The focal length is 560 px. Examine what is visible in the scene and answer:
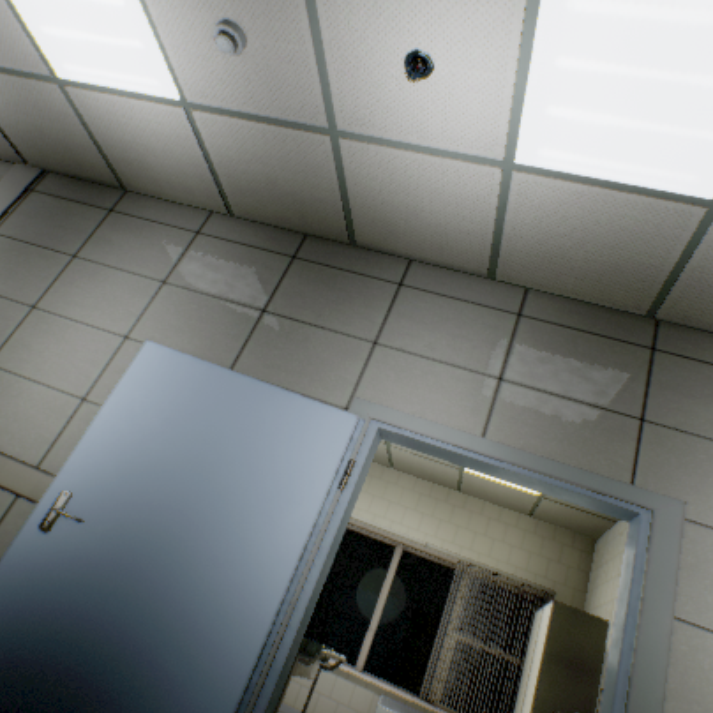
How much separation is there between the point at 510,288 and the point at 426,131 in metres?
1.28

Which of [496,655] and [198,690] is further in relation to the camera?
[496,655]

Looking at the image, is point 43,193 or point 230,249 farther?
point 43,193

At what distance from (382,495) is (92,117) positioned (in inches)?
238

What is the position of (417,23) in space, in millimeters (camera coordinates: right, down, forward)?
(271, -1475, 2430)

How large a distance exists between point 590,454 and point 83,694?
2.78 metres

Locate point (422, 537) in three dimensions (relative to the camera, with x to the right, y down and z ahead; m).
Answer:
(0.92, 2.47, 7.86)

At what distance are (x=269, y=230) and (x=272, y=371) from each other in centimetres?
121

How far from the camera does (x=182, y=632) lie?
9.21 feet

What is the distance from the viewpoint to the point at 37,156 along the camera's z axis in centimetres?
463

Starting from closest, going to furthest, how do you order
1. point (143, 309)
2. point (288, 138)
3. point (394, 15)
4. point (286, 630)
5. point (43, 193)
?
point (394, 15) → point (286, 630) → point (288, 138) → point (143, 309) → point (43, 193)

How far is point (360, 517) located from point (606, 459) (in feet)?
17.4

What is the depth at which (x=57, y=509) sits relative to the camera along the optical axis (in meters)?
3.02

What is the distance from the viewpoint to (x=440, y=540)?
308 inches

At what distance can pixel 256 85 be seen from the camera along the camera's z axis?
3.09 metres

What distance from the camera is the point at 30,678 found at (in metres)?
2.74

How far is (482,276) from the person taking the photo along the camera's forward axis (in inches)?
148

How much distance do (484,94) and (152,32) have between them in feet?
6.14

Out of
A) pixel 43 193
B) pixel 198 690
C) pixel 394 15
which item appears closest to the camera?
pixel 394 15

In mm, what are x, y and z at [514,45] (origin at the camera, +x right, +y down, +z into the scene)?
(677, -1336, 2344)

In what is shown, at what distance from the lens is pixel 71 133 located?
4.17 metres

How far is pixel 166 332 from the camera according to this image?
3.85 metres

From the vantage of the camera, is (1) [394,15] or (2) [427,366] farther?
(2) [427,366]
